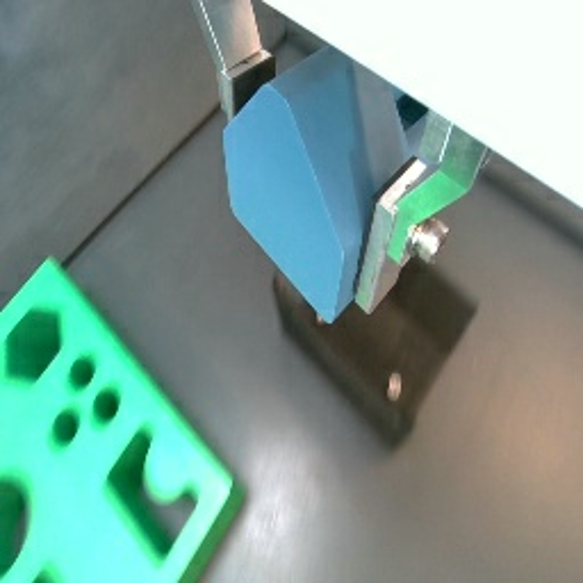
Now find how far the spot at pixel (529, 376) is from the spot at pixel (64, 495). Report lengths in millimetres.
358 millimetres

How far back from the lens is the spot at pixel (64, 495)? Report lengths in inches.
9.7 inches

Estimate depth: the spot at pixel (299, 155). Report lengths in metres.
0.116 metres

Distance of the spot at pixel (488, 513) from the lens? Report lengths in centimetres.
25.8 centimetres

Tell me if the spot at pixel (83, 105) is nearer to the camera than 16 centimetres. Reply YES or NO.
NO

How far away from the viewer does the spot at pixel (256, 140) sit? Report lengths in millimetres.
132 millimetres

